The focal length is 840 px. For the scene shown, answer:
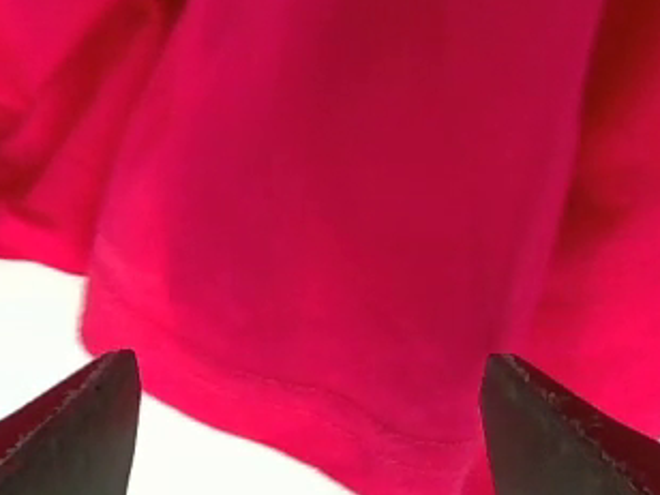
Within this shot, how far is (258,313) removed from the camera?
0.587ft

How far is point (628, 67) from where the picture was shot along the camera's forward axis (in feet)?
0.559

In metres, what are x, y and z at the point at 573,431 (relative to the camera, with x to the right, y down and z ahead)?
(0.030, 0.023, 0.103)

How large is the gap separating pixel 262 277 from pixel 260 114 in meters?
0.034

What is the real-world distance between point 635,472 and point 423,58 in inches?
4.13

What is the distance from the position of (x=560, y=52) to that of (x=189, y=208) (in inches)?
3.20

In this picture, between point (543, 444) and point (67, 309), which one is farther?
point (67, 309)

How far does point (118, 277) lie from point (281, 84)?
0.176 ft

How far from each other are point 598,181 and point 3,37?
0.155m

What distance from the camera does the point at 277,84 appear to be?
0.566 feet

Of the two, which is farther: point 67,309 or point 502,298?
point 67,309

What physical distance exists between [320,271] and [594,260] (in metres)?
0.058

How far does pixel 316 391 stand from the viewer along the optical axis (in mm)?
181

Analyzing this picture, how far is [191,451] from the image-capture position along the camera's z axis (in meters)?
0.282

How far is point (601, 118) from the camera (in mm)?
174

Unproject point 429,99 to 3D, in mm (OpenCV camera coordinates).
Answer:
(20, -30, 175)

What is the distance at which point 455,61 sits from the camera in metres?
0.172

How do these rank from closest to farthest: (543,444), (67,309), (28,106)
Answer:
(543,444)
(28,106)
(67,309)

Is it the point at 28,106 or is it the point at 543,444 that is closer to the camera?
the point at 543,444

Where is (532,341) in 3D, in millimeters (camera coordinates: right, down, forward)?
(45, 21, 186)

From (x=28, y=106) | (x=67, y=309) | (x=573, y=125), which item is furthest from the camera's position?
(x=67, y=309)

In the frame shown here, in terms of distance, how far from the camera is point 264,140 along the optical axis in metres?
0.175

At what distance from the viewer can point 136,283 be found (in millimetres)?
177
